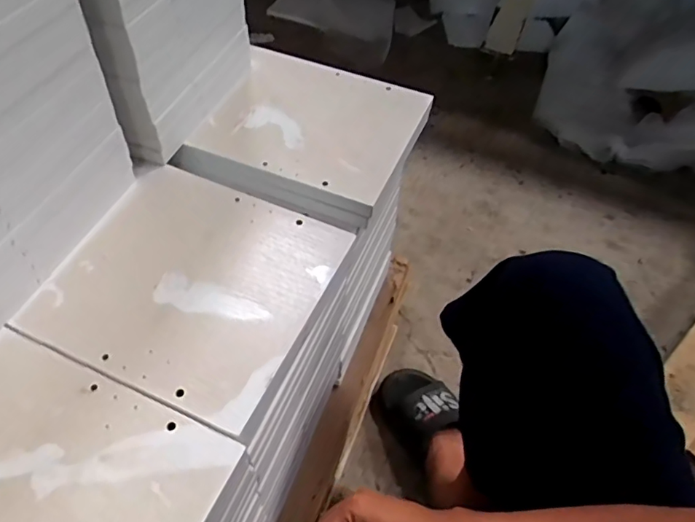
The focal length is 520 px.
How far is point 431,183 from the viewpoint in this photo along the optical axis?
115.6 centimetres

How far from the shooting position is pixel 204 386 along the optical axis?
36.4 cm

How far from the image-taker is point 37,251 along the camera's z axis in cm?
38.8

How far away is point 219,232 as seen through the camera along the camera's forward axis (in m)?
0.450

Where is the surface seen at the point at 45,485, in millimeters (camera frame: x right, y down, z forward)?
(-185, 138, 319)

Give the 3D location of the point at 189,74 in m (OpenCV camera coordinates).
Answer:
(-0.154, -0.181, 0.506)

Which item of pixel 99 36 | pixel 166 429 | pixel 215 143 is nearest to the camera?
pixel 166 429

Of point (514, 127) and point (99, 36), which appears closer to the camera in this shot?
point (99, 36)

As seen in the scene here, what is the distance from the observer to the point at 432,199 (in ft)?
3.717

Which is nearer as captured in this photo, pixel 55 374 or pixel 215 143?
pixel 55 374

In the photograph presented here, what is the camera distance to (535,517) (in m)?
0.410

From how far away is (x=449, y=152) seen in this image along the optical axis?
1224mm

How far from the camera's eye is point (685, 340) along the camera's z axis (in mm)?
782

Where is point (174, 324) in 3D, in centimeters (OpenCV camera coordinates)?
(-13.1, 4.8, 39.3)

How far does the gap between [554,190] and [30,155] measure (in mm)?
1085

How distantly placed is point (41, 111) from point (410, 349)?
0.663 m

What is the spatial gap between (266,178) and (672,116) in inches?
47.11

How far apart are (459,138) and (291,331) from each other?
0.981 metres

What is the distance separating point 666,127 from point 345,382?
1073 mm

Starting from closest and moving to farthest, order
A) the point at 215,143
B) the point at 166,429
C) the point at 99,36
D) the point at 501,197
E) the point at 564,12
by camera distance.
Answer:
the point at 166,429 < the point at 99,36 < the point at 215,143 < the point at 501,197 < the point at 564,12

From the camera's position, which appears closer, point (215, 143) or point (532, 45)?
point (215, 143)

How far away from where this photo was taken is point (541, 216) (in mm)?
1106

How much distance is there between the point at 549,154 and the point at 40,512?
1.180 meters
